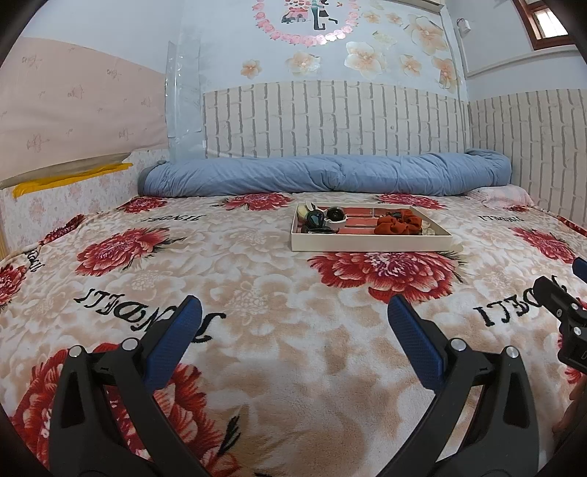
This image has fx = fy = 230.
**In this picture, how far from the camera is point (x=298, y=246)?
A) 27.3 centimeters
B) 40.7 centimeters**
B) 40.7 centimeters

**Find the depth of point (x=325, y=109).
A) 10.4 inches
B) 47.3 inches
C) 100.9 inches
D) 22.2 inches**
B) 47.3 inches

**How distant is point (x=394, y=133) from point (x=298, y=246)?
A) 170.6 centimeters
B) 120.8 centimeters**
B) 120.8 centimeters

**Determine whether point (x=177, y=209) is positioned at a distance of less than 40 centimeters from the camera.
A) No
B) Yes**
A) No

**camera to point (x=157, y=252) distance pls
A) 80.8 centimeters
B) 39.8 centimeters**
B) 39.8 centimeters

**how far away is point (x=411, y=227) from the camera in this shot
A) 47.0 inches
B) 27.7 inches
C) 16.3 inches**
C) 16.3 inches

